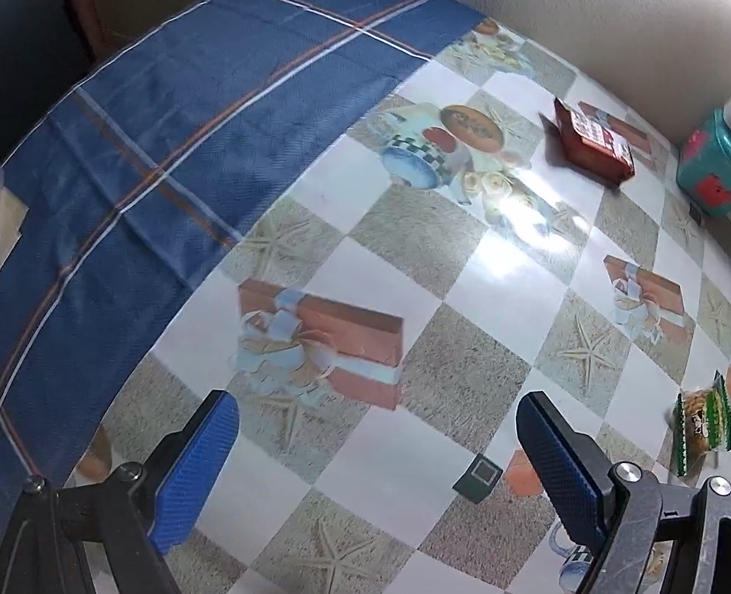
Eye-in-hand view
pixel <674, 323> or pixel <548, 568> farther away - pixel <674, 323>
pixel <674, 323> → pixel <547, 557> length - 195 mm
pixel <547, 557> vs pixel <139, 31> closest - pixel <547, 557>
far object pixel <631, 511> vs pixel <264, 364> - pixel <264, 364>
pixel <561, 34> depth estimate - 280 mm
spatial distance pixel <631, 511> to pixel <264, 364> - 170 mm
